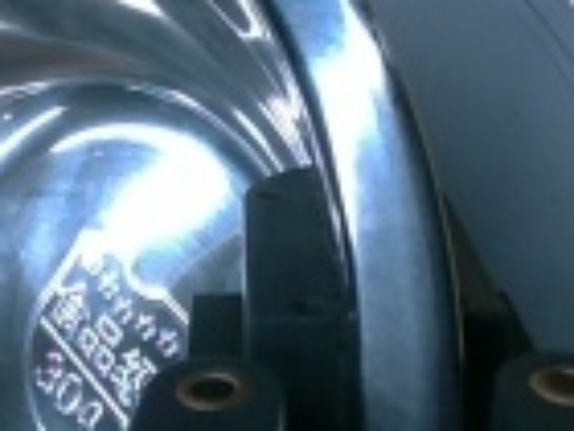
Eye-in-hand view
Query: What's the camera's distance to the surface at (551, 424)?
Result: The camera sees the surface at (551, 424) at a depth of 6.9 centimeters.
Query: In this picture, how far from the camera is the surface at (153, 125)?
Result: The distance between the lens and the surface at (153, 125) is 13.7 centimeters.
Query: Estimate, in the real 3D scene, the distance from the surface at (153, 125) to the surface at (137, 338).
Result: A string stretched from the surface at (153, 125) to the surface at (137, 338) would measure 3.3 centimeters.
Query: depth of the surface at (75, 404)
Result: The depth of the surface at (75, 404) is 13.9 centimeters.
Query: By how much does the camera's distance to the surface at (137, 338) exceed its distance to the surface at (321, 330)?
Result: Compared with the surface at (321, 330), the surface at (137, 338) is farther from the lens by 5.4 centimeters.
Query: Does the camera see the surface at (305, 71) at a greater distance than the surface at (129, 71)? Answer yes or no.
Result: no
